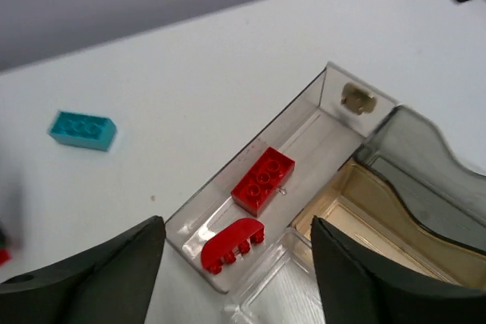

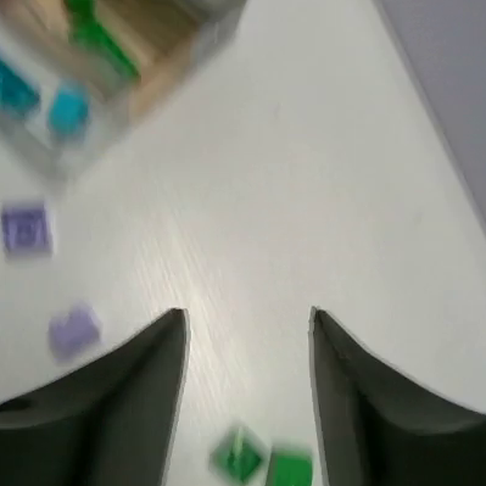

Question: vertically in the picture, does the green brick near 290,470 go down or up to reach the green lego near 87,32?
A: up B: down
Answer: A

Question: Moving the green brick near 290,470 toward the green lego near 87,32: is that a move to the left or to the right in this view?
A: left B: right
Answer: A

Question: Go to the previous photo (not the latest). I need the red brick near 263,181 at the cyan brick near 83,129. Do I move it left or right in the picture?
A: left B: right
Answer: A

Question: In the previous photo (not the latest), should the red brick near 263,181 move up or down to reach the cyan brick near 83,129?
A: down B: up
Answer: B

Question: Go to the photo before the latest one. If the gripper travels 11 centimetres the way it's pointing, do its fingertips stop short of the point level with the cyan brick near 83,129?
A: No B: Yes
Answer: B

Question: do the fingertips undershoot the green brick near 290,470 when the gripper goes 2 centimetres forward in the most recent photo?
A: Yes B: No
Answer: A

